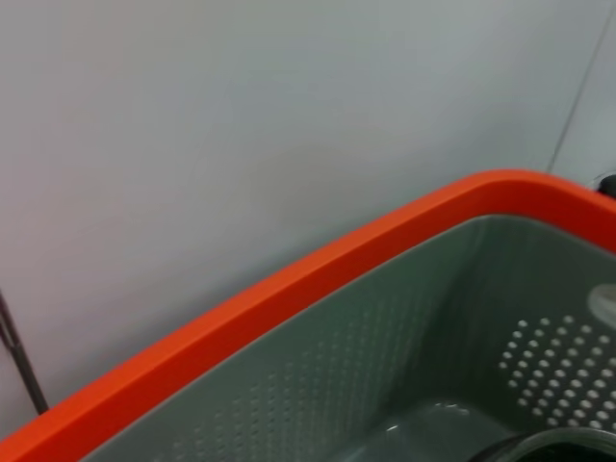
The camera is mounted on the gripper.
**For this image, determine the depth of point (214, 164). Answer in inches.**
9.4 in

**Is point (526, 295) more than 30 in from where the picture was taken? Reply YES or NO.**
NO

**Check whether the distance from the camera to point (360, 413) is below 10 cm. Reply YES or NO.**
NO

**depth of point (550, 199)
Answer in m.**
0.296 m

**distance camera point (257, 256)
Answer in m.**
0.293 m

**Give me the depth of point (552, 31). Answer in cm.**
35.9 cm

